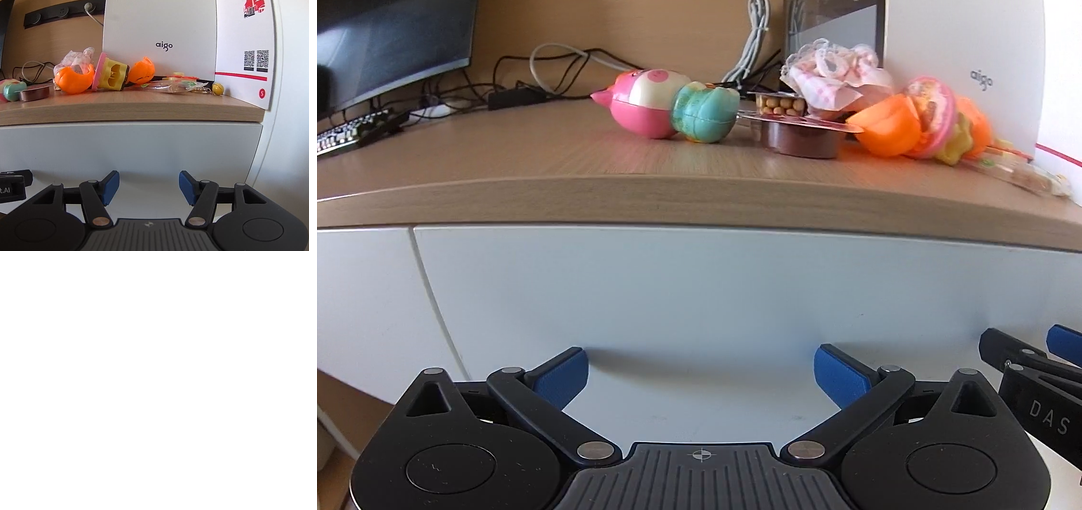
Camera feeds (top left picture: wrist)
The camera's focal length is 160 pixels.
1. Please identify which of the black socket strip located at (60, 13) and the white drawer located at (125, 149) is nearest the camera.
The white drawer
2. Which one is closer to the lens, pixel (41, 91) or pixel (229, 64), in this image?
Pixel (41, 91)
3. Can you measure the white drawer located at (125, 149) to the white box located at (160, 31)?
About 253 mm
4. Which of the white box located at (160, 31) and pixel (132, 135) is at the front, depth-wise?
Pixel (132, 135)
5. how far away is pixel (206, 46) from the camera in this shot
About 308 mm
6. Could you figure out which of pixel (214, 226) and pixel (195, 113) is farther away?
Pixel (195, 113)
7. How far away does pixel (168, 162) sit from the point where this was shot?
About 171 mm
